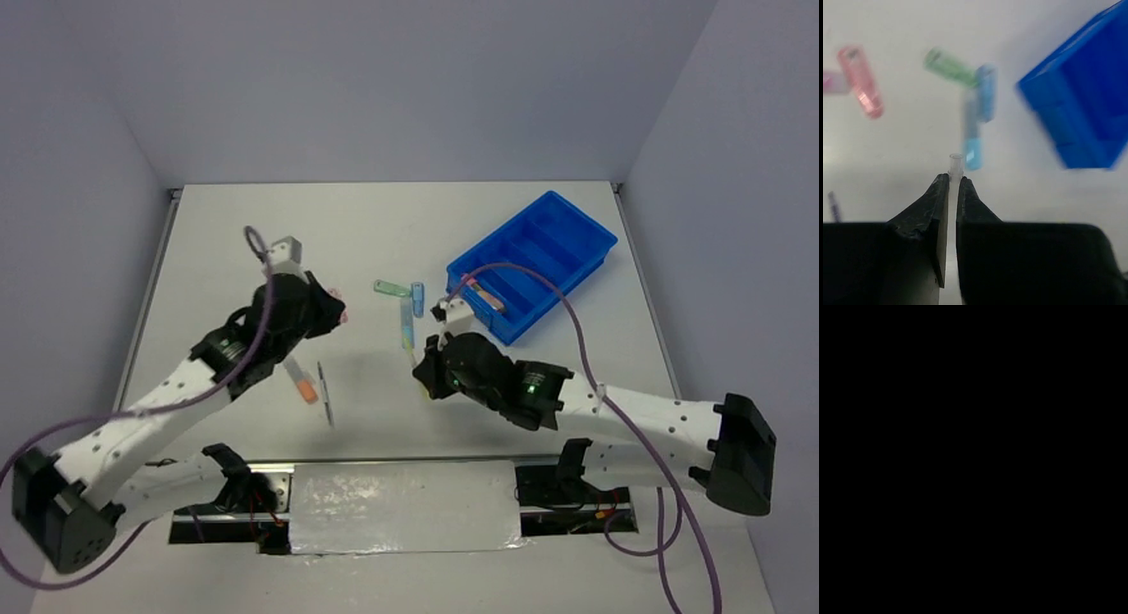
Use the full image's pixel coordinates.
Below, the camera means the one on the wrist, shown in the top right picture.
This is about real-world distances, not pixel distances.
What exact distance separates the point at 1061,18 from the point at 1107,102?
189mm

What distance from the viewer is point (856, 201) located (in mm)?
283

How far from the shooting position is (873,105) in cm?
29.2

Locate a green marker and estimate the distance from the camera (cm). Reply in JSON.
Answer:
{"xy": [948, 66], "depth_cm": 34.6}

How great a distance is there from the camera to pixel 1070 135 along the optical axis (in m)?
0.413

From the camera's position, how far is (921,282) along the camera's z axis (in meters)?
0.064

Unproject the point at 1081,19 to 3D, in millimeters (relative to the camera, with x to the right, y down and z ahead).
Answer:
(217, -272, 517)

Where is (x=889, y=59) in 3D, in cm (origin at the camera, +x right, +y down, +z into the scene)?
(-11.0, -11.8, 31.2)

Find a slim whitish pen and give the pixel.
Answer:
[956, 163]

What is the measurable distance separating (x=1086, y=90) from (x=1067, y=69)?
6.1cm

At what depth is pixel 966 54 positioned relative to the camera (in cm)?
37.1

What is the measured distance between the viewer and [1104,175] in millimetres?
521

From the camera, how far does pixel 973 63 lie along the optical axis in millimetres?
377

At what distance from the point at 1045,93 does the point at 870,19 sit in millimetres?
266

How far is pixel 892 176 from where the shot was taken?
306 millimetres

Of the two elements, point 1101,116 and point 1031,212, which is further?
point 1101,116

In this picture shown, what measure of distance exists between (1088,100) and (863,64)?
0.400m

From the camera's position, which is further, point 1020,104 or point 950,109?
point 1020,104

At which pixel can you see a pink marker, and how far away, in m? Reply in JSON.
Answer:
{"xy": [860, 82], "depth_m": 0.284}

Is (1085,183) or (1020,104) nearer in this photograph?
(1020,104)
